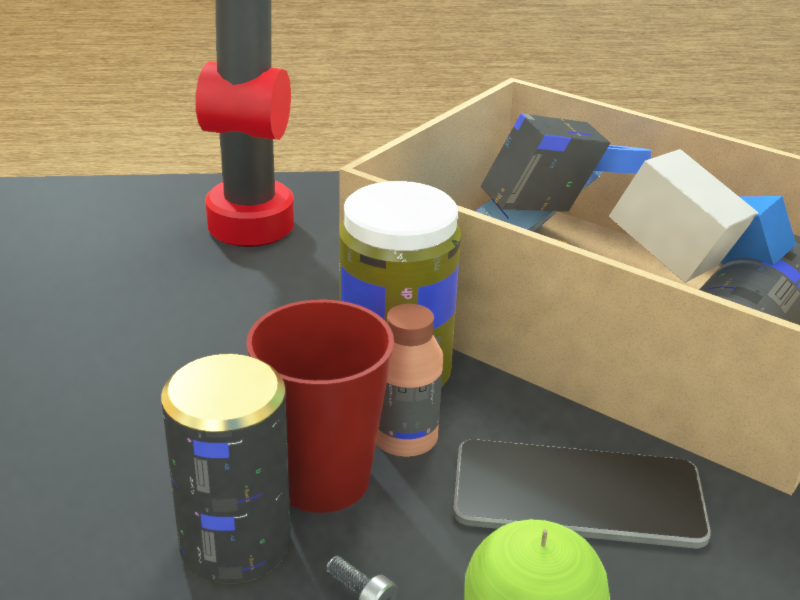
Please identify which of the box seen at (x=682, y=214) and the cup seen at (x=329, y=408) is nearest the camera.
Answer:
The cup.
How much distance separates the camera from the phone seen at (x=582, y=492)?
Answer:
65.0 centimeters.
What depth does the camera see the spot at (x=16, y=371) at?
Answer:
75.1 centimeters.
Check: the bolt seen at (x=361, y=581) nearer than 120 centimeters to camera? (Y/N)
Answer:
Y.
